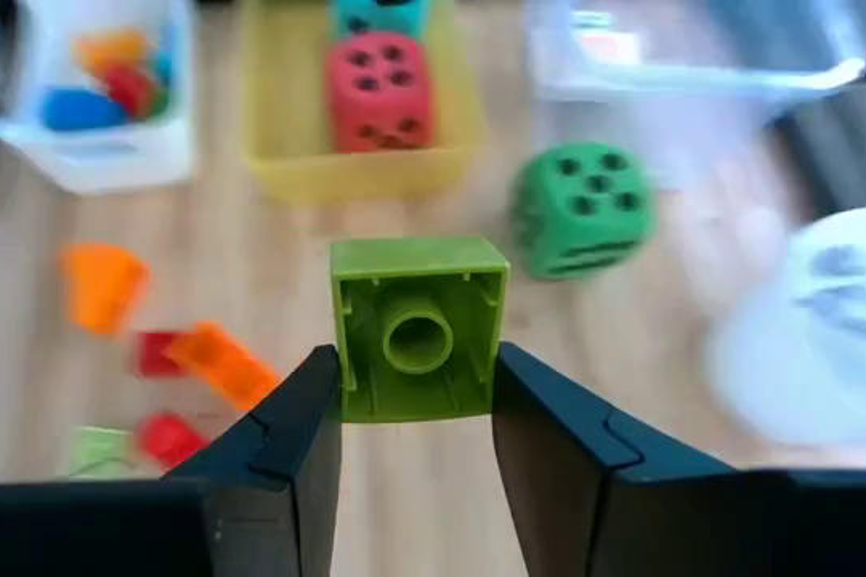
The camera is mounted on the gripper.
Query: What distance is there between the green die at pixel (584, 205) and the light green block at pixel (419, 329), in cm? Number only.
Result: 29.5
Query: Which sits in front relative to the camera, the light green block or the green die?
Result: light green block
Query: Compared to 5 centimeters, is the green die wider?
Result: Yes.
